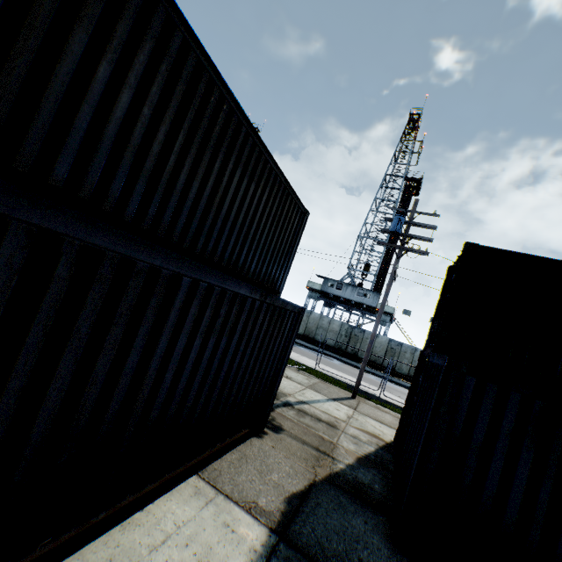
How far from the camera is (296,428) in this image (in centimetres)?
734

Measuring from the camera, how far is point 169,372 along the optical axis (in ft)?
10.6

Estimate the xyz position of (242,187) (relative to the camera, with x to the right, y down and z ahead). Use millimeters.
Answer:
(-791, -1936, 5816)

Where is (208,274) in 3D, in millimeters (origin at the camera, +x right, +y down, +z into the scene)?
(-862, -78, 3344)

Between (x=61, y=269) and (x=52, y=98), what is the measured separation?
2038mm

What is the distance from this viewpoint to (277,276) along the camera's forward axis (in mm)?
8453

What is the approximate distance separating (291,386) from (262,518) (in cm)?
726

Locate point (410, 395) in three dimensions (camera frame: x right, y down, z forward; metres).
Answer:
(4.14, 3.66, 8.98)

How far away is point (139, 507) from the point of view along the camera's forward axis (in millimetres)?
3377

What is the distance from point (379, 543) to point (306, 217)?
7705mm

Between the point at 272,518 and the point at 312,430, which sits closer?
the point at 272,518

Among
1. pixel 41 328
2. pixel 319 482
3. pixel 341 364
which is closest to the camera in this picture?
pixel 41 328

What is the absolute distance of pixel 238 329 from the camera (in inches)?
172

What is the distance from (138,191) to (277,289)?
17.8 feet

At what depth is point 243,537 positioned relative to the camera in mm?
3498

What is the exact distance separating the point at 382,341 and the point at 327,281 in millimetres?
10125

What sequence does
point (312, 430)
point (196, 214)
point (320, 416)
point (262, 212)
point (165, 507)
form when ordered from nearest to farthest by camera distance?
1. point (165, 507)
2. point (196, 214)
3. point (262, 212)
4. point (312, 430)
5. point (320, 416)

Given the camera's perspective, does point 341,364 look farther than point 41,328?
Yes

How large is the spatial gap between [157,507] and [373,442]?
668 centimetres

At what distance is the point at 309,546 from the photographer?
12.2 ft

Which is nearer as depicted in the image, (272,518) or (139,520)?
(139,520)

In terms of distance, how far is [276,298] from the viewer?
526 cm

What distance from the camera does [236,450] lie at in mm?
5359
